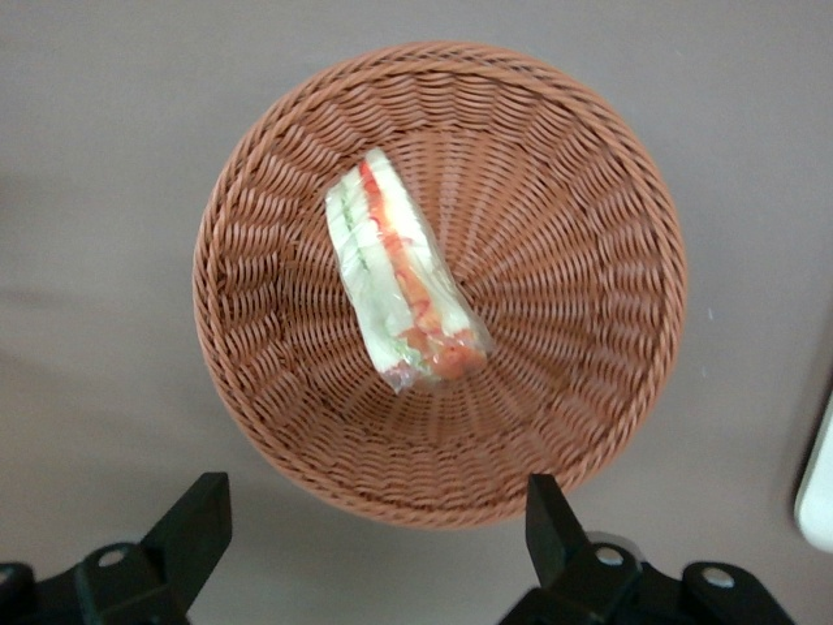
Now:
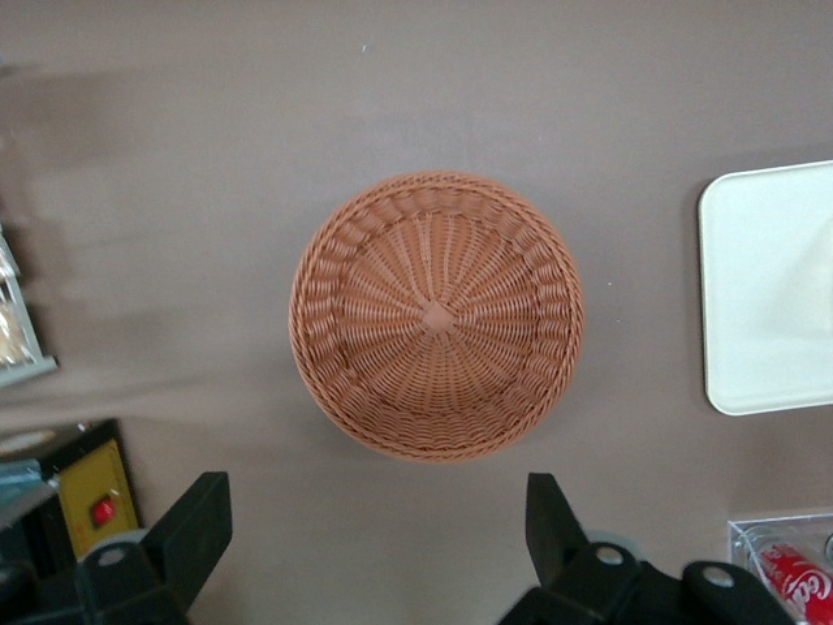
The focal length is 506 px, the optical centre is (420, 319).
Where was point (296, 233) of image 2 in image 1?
[248, 107]
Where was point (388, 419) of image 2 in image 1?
[324, 434]
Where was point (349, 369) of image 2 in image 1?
[284, 342]
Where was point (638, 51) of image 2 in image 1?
out of view
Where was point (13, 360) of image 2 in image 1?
out of view
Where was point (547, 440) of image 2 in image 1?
hidden
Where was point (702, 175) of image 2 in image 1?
out of view
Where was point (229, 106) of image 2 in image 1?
out of view
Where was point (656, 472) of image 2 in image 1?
hidden
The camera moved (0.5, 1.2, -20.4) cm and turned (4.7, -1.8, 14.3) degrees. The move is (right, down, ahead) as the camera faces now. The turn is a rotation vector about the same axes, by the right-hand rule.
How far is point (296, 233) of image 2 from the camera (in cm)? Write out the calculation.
In image 1: (248, 107)
Lens distortion: small
Corrected for the turn = (248, 107) rotated by (-4.7, 1.8, -14.3) degrees = (230, 201)
Parallax in x = 230 - 296 = -66 px
Pixels from centre = 230 - 420 = -190 px
Depth = (focal length * move right - pixels from centre * move ahead) / parallax = (506 * 0.5 - (-190) * (-20.4)) / (-66) = (253 - 3876) / (-66) = -3623 / (-66) = 54.9 cm
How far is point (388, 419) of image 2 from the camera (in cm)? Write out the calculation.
In image 1: (324, 434)
Lens distortion: small
Corrected for the turn = (324, 434) rotated by (-4.7, 1.8, -14.3) degrees = (375, 496)
Parallax in y = 496 - 419 = 77 px
Pixels from centre = 496 - 319 = 177 px
Depth = (focal length * move down - pixels from centre * move ahead) / parallax = (506 * 1.2 - 177 * (-20.4)) / 77 = (607.2 - (-3610.8)) / 77 = 4218 / 77 = 54.8 cm
